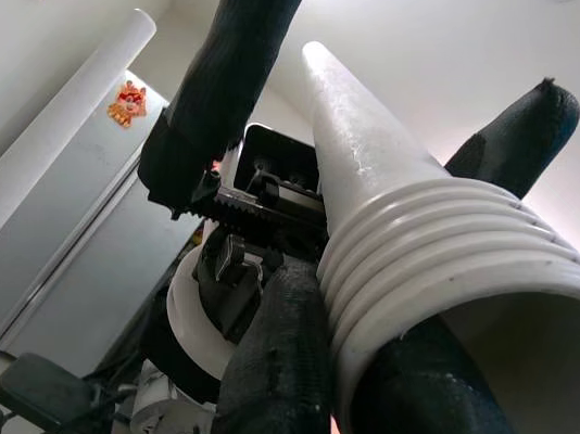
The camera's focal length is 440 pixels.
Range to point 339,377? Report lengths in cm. 6.3
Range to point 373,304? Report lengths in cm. 6.3
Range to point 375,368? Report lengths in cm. 6.0
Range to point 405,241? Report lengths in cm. 6.4
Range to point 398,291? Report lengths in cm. 6.0
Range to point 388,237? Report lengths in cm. 6.7
